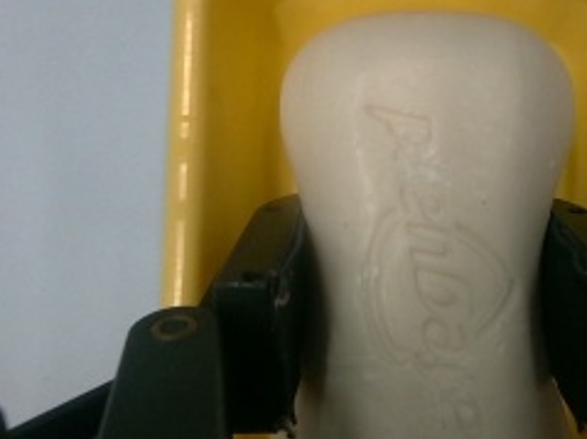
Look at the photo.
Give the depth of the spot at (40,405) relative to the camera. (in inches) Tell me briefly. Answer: It's 5.3 in away.
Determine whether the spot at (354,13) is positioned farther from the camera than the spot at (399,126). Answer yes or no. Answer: yes
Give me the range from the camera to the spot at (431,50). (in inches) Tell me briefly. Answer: Its depth is about 2.7 in.
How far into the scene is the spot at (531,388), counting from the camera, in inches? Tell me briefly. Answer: About 2.7 in from the camera.
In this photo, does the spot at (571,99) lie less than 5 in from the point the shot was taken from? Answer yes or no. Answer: yes
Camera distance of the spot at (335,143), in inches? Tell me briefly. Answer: That's 2.9 in.
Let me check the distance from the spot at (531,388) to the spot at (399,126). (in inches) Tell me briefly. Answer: Looks like 1.6 in.
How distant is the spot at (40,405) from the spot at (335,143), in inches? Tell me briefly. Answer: 4.1 in
